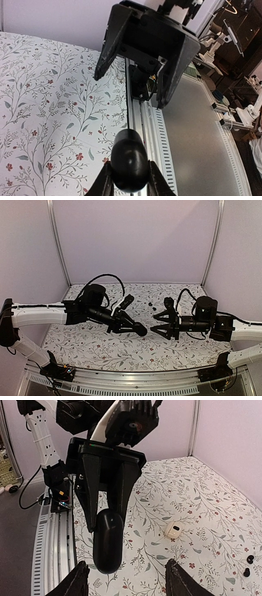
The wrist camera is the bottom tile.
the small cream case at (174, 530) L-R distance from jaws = right by 14 cm
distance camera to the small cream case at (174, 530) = 38 cm
